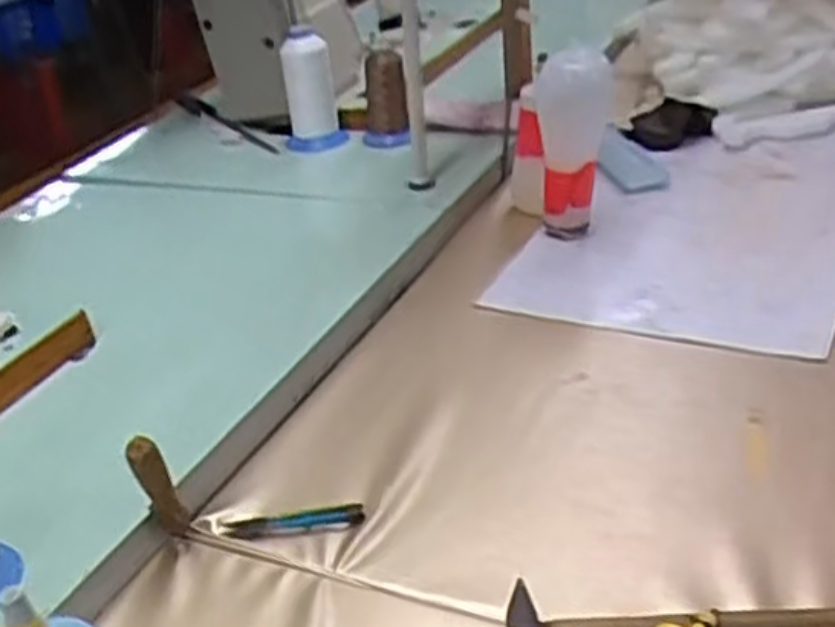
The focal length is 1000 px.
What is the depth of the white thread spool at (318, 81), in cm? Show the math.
Edge pixels: (307, 27), (318, 152)
Physical size ≈ 15.1 cm
Apparent size = √((318 − 307)² + (152 − 27)²) = 125 px
Distance = focal length × physical size / apparent size = 1000 × 15.1 / 125 = 120.8 cm
